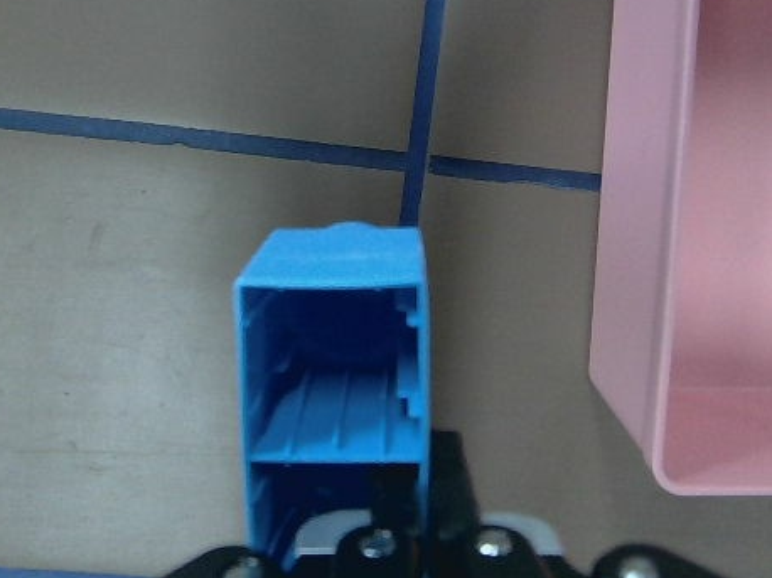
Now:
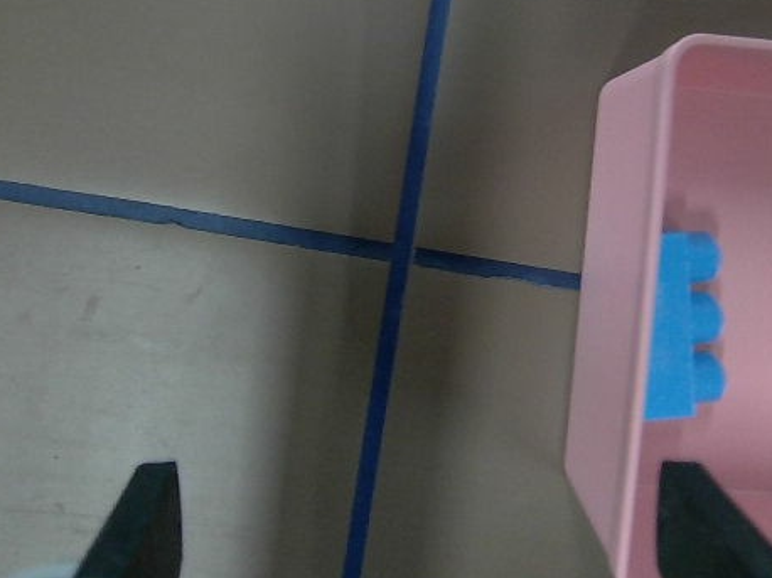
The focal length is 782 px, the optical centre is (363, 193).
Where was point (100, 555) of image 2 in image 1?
on the gripper
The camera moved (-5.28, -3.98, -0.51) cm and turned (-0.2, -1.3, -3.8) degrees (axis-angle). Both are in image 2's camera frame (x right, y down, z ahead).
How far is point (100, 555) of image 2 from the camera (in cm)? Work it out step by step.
In image 1: it moves with the camera, so can't triangulate
Depth by eye ≈ 11.3 cm
